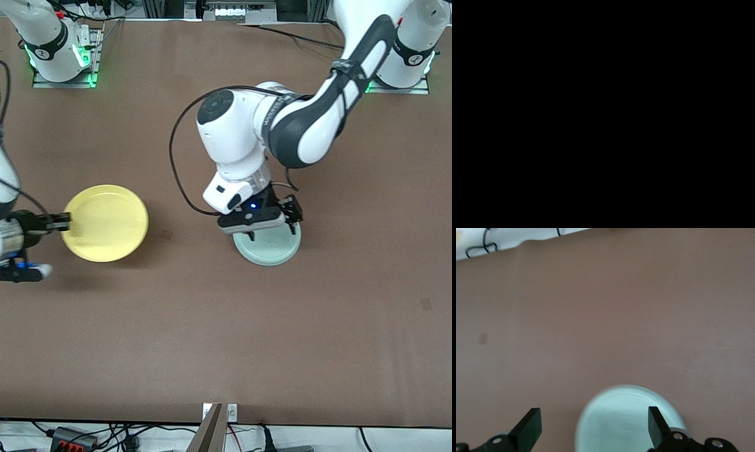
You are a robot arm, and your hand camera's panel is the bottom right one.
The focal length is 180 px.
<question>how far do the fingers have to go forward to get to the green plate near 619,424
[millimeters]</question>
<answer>134</answer>
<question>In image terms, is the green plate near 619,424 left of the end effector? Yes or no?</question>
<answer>No.</answer>
